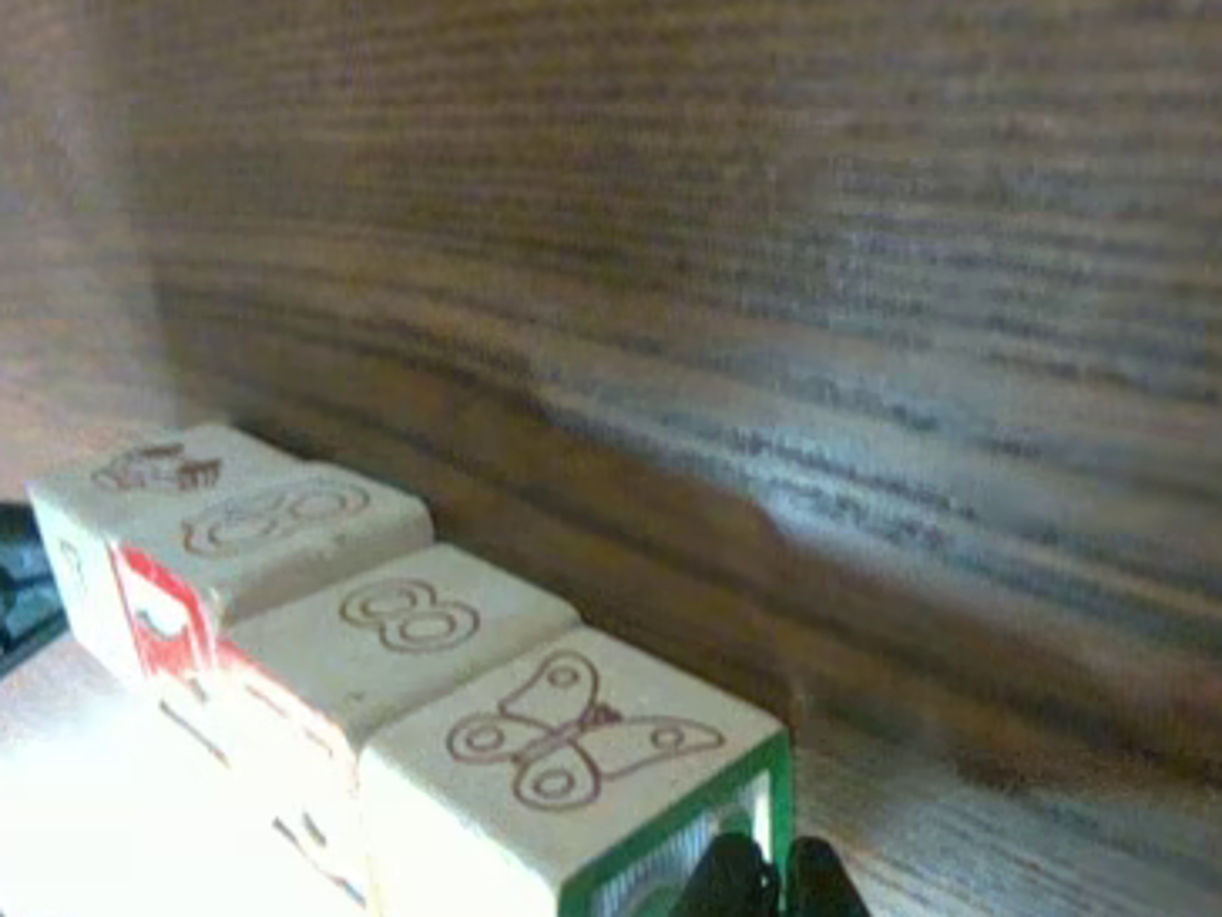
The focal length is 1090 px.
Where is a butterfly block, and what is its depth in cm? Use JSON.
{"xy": [555, 784], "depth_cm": 9.7}
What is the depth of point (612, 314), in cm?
10.8
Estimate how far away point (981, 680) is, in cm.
9.1
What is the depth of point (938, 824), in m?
0.10
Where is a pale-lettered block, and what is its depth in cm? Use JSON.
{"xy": [367, 646], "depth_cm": 11.8}
